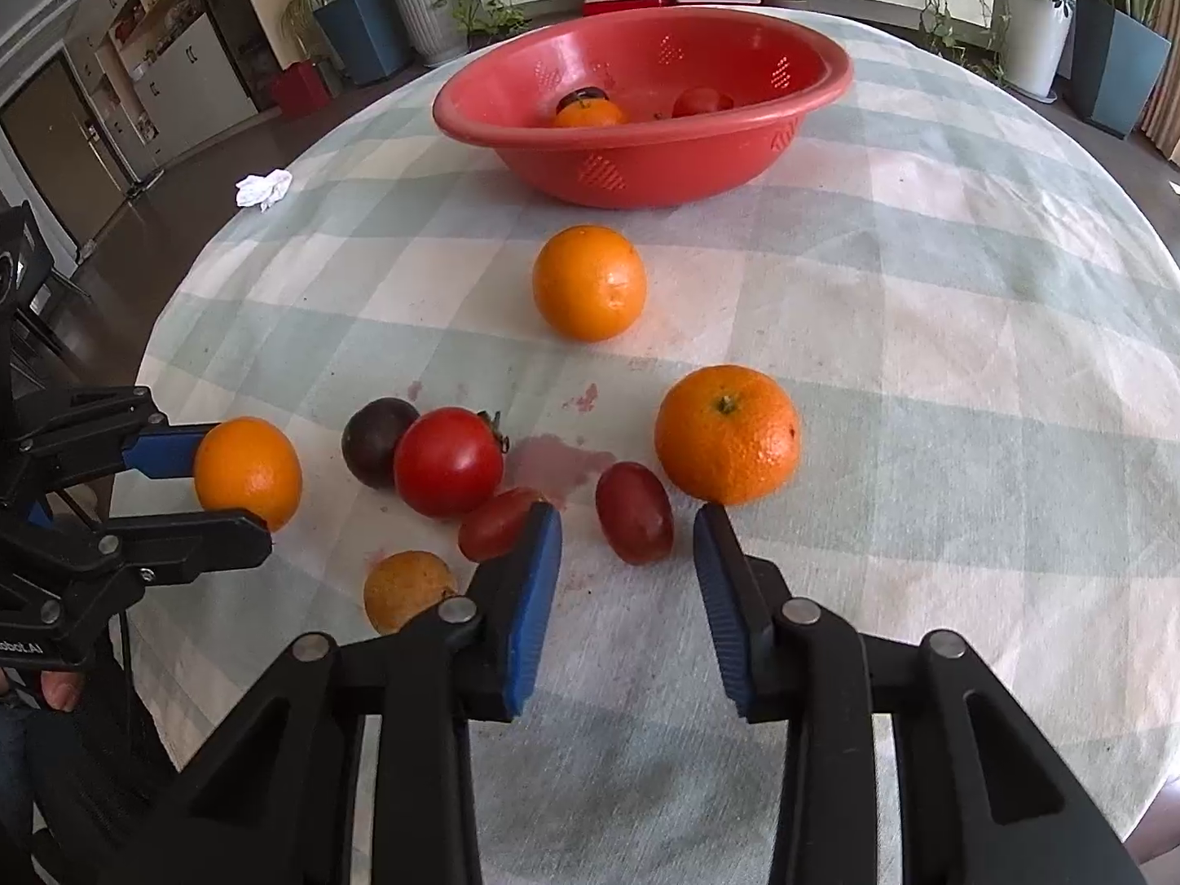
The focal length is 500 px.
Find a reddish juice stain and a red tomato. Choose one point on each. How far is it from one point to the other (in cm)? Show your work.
Reddish juice stain: at (546, 464), depth ≈ 15.0 cm
Red tomato: at (451, 452), depth ≈ 12.9 cm
Difference in the image plane ≈ 2.4 cm
Depth difference = 15.0 − 12.9 = 2.1 cm
Total distance = √(difference in the image plane² + depth difference²) = √(2.4² + 2.1²) = 3.2 cm
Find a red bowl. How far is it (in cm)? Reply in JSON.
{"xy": [781, 70], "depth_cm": 21.9}
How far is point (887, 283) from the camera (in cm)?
16.8
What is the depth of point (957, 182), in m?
0.199
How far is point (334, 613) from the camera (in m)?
0.130
